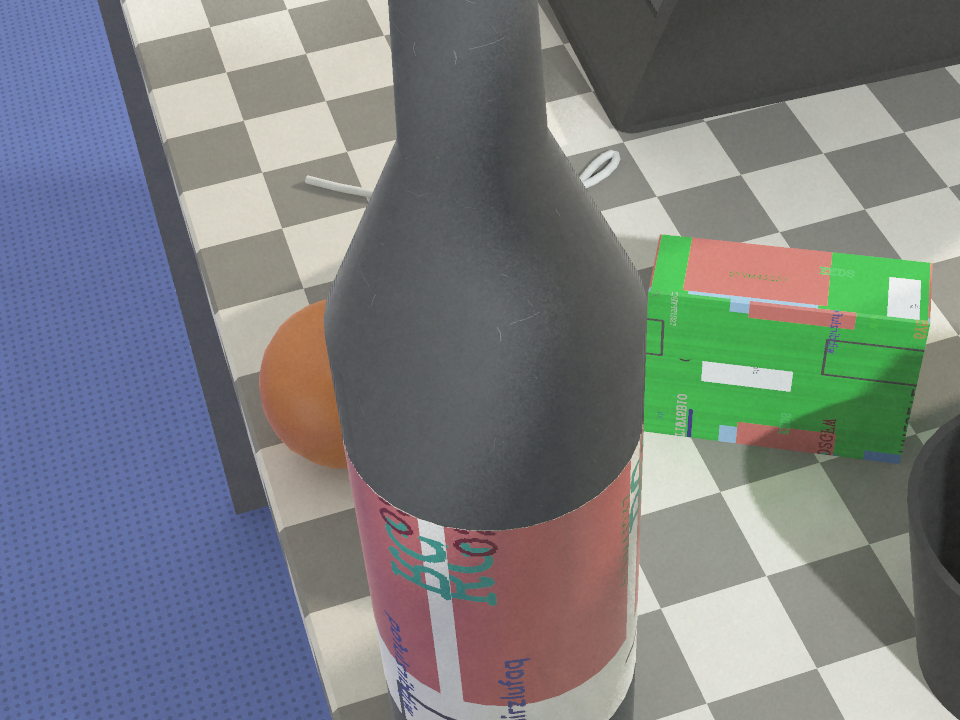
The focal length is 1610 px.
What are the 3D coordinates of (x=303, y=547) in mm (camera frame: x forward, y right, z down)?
(563, -62, 66)

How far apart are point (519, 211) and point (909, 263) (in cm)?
24.7

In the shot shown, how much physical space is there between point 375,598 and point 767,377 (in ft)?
0.60

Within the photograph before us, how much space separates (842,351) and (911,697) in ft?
0.38

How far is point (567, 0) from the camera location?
2.484 ft

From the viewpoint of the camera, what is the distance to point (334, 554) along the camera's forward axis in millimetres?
561

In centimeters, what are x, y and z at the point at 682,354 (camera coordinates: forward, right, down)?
(55.6, 7.0, -0.2)

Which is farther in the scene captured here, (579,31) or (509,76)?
(579,31)

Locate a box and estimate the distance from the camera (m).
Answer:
(784, 346), 0.542 m

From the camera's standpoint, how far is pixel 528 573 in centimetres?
39.1

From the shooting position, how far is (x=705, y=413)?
0.58 meters

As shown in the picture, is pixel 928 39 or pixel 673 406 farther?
pixel 928 39

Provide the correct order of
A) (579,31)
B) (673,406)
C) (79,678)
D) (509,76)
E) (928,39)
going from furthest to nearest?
(79,678)
(579,31)
(928,39)
(673,406)
(509,76)

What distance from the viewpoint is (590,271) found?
0.35 meters

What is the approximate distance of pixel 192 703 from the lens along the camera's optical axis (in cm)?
133.2

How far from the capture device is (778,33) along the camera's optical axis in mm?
636

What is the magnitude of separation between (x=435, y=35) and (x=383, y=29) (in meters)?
0.48

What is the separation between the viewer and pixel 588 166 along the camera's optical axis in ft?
2.26
